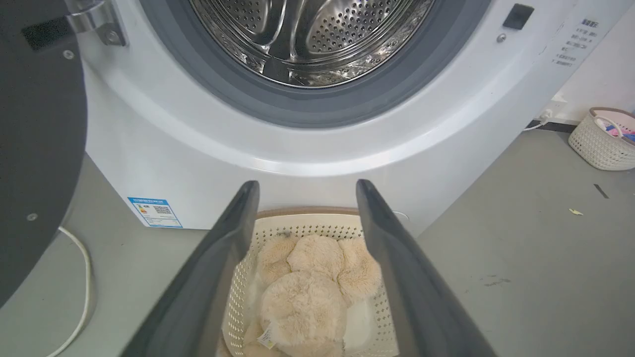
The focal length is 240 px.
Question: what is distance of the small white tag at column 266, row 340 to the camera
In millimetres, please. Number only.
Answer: 328

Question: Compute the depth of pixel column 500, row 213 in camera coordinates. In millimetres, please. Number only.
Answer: 683

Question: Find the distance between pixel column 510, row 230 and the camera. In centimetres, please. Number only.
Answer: 65.0

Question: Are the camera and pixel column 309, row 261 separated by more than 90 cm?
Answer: No

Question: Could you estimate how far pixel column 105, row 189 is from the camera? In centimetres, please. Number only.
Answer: 57.9

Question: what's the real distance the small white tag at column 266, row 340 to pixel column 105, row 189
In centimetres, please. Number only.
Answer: 54.2

